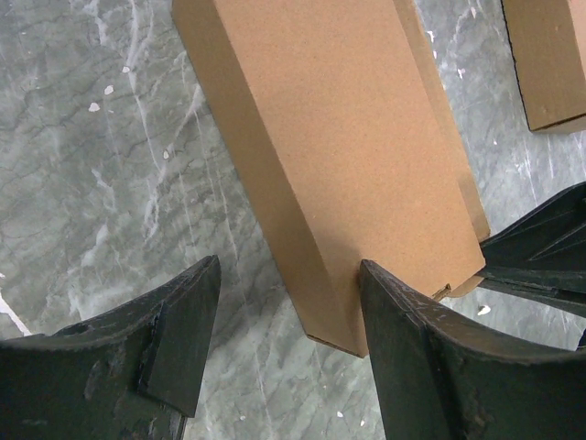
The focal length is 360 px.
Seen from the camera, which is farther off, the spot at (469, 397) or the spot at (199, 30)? The spot at (199, 30)
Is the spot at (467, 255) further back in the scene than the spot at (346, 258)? Yes
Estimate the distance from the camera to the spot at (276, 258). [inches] 7.3 inches
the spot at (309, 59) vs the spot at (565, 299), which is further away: The spot at (565, 299)
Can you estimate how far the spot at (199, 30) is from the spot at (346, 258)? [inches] 4.6 inches
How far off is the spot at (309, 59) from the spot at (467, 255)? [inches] 4.9 inches
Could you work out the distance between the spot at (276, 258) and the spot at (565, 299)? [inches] 5.8 inches
